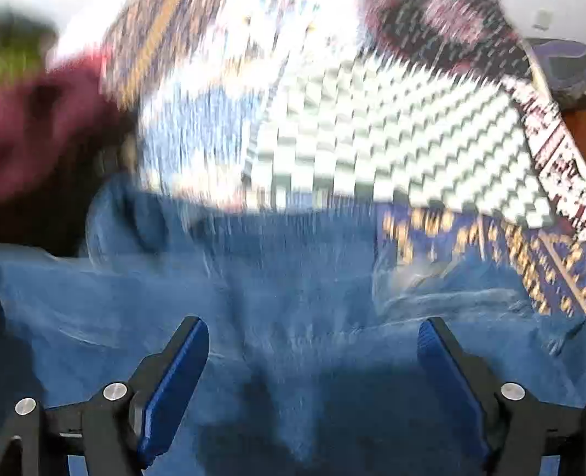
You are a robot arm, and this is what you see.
Query: How far back from the lens is the patterned bedspread seen at column 403, row 138? Use cm.
Result: 28.8 centimetres
Query: Depth of the grey bag seen at column 573, row 67 from the viewer? Use cm.
Result: 81.6 centimetres
Query: What's the distance from my viewpoint to the jeans seen at column 310, row 303? Use cm.
Result: 18.9 centimetres
Query: How far into the scene is the surface at column 564, row 145, counting from the camera? Use cm.
Result: 30.0 centimetres
Query: Could you estimate how far the surface at column 404, row 357 is from the camera? Use cm.
Result: 16.1 centimetres
Query: Which is closest to the camera between the surface at column 353, row 303 and the surface at column 268, row 82?
Result: the surface at column 353, row 303
Query: I need to know which is nearer the camera, the surface at column 262, row 315 or the surface at column 275, row 143.
Result: the surface at column 262, row 315
Query: the surface at column 574, row 125 further than 200 centimetres from cam
(Y/N)
Result: N
